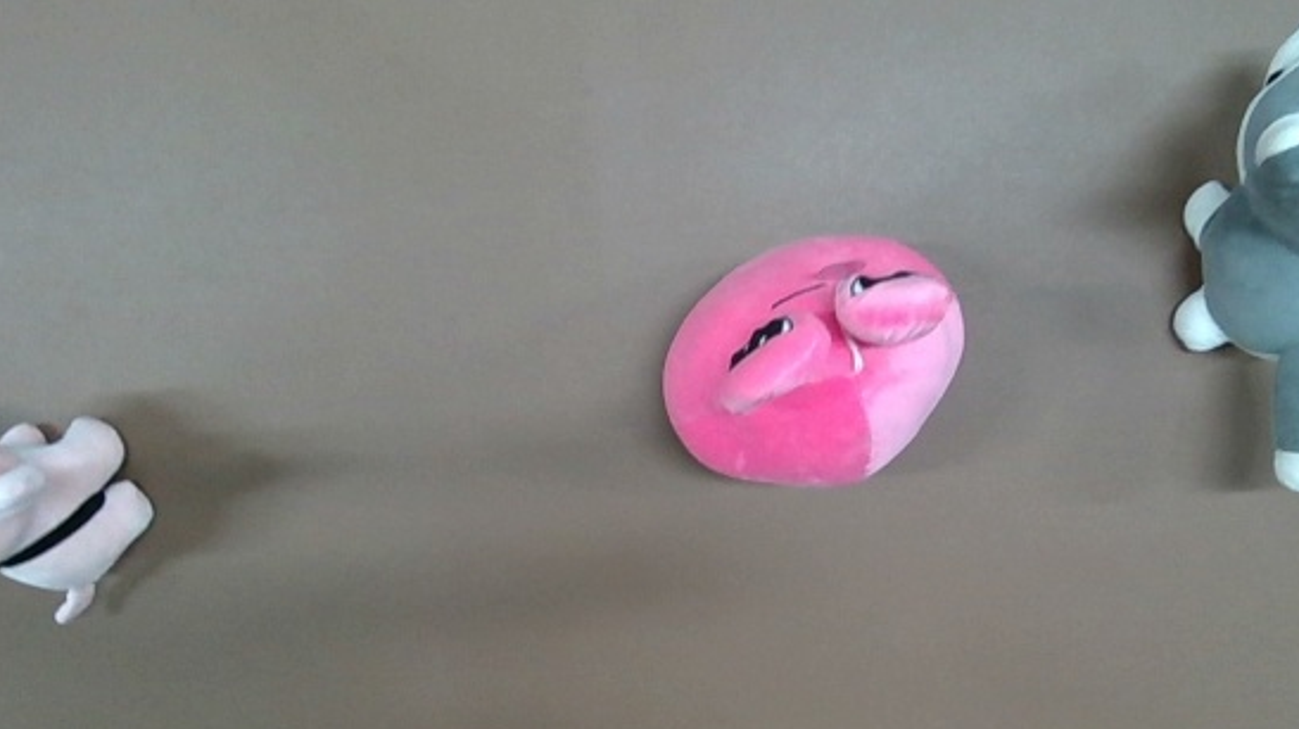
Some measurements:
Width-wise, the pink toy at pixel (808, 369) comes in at 17.7 cm.
